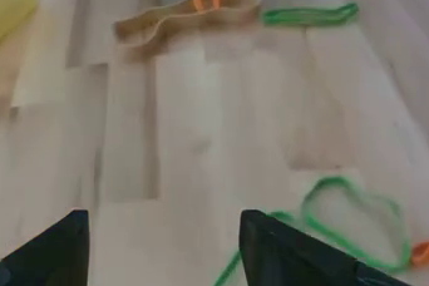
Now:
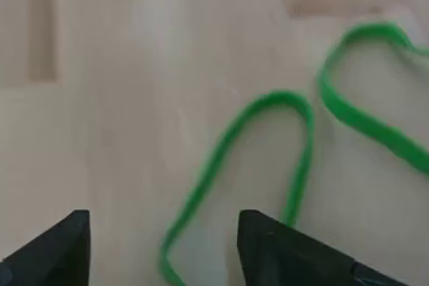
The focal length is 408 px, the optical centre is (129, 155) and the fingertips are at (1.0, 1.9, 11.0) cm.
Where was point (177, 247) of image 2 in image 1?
out of view
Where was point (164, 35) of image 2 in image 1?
[219, 177]
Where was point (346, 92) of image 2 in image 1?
[319, 216]
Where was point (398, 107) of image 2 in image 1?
[345, 225]
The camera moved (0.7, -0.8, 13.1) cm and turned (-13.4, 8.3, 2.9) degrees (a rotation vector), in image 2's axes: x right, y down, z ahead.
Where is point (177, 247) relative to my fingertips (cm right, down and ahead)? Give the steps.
In image 1: out of view, so can't triangulate
Estimated depth ≈ 12.0 cm
Right of the camera = (x - centre x) × depth / focal length = (177 - 129) × 12.0 / 408 = 1.4 cm
Down from the camera = (y - centre y) × depth / focal length = (247 - 155) × 12.0 / 408 = 2.7 cm
From the fingertips = (right, down, depth) - fingertips = (1.4, 2.7, 12.0) - (1.0, 1.9, 11.0) = (0.4, 0.8, 1.0) cm
Between the fingers? maybe
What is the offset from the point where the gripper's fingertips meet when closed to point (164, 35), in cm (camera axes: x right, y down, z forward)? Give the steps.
In image 1: (219, 177)
Lens distortion: small
With the camera's turn undone = (219, 177) rotated by (13.4, -8.3, -2.9) degrees = (158, 78)
Parallax in y = 78 - 35 = 43 px
Pixels from centre = 78 - 155 = -77 px
Depth = (focal length × move down - pixels from centre × move ahead) / parallax = (408 × (-0.8) - (-77) × 13.1) / 43 = (-326.4 - (-1008.7)) / 43 = 682.3 / 43 = 15.9 cm
Right of the camera = (x - centre x) × depth / focal length = (164 - 129) × 15.9 / 408 = 1.4 cm
Down from the camera = (y - centre y) × depth / focal length = (35 - 155) × 15.9 / 408 = -4.7 cm
From the fingertips = (right, down, depth) - fingertips = (1.4, -4.7, 15.9) - (1.0, 1.9, 11.0) = (0.4, -6.6, 4.9) cm
Between the fingers? no
